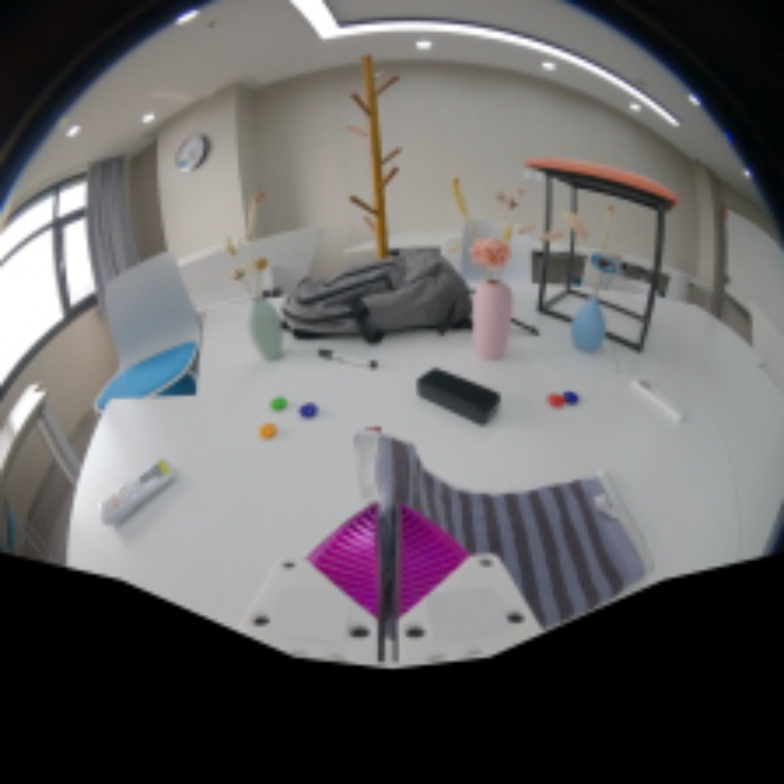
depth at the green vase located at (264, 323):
0.601 m
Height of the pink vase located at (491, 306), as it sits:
0.148 m
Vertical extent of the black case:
0.034 m
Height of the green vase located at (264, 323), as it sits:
0.136 m
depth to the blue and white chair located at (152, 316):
0.869 m
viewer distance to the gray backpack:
0.659 m
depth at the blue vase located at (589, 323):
0.571 m
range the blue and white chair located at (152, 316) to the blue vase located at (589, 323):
1.398 m
